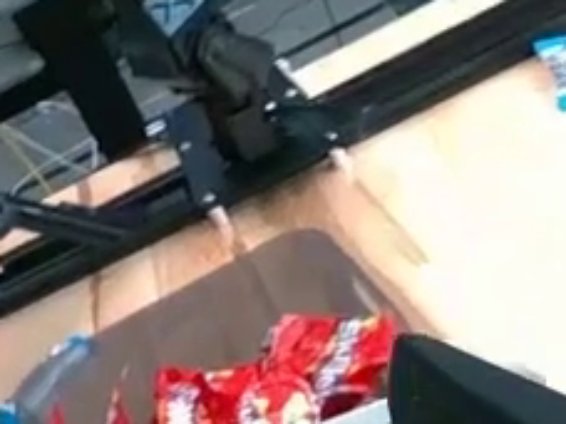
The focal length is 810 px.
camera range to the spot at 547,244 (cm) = 51.0
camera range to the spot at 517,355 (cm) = 44.8
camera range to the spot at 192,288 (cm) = 45.4
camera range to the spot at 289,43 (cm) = 314.4
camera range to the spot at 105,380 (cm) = 43.6
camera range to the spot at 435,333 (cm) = 48.0
